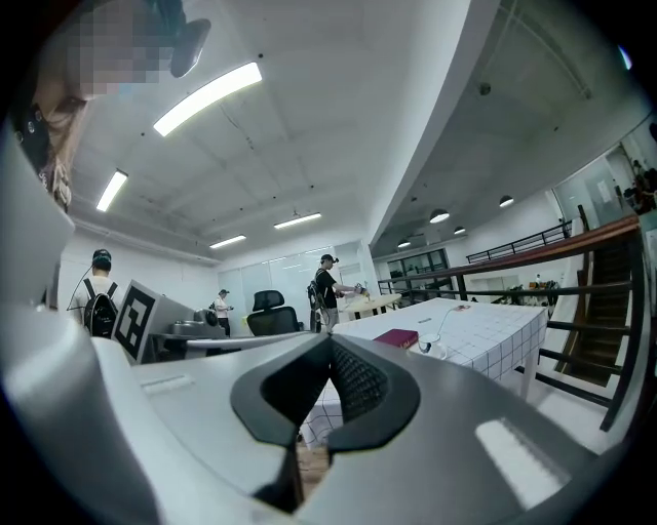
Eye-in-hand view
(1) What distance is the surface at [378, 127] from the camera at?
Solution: 170.3 centimeters
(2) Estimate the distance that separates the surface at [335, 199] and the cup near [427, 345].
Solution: 453.3 centimeters
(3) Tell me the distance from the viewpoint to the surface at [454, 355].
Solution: 39.4 centimeters
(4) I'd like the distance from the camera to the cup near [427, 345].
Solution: 40.2 centimeters
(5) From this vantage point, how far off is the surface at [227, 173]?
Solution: 265.8 centimeters
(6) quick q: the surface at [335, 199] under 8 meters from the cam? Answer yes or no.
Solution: yes
